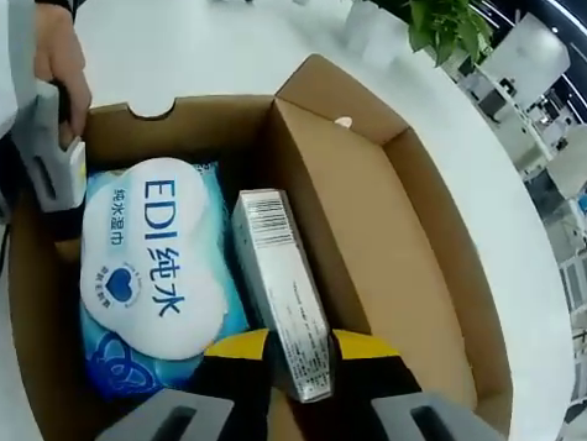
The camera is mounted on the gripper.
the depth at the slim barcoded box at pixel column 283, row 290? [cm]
12.0 cm
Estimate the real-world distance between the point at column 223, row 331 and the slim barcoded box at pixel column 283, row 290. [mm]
35 mm
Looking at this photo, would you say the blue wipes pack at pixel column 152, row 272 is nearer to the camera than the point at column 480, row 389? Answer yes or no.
yes
